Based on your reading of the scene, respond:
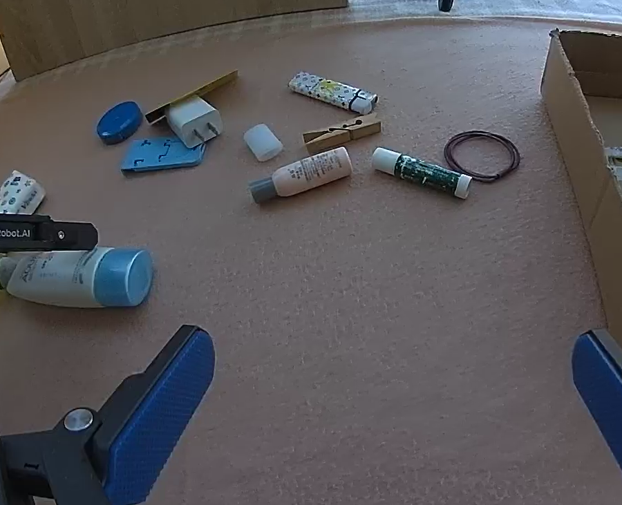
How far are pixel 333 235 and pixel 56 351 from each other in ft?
0.73

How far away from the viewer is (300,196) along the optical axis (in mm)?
294

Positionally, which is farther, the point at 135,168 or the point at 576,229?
the point at 135,168

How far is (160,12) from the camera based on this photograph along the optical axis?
0.45 m

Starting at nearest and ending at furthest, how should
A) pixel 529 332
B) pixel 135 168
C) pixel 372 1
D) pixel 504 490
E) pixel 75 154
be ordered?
pixel 504 490 < pixel 529 332 < pixel 135 168 < pixel 75 154 < pixel 372 1

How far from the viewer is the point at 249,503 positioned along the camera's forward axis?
197 millimetres

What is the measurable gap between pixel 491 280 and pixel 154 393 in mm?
204

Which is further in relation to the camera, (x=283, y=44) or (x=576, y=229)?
(x=283, y=44)

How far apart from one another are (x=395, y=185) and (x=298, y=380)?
144 millimetres

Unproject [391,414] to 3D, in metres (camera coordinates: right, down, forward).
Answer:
(0.039, 0.085, 0.208)

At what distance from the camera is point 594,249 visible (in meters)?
0.22

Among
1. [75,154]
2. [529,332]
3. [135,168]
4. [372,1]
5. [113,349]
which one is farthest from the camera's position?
[372,1]

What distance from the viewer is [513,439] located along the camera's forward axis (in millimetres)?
186

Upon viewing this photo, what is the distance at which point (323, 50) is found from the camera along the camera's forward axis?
1.268ft

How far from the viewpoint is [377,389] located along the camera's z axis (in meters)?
0.22

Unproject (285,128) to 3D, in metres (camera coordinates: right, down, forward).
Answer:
(-0.023, -0.098, 0.334)

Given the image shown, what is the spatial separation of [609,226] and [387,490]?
0.600ft

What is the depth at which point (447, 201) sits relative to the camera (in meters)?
0.27

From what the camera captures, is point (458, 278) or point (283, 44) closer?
point (458, 278)

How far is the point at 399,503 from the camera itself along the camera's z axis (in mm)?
183

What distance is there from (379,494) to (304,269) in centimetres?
13.9

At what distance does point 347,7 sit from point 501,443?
460mm

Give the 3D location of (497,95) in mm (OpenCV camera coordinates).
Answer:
(153, -130, 312)
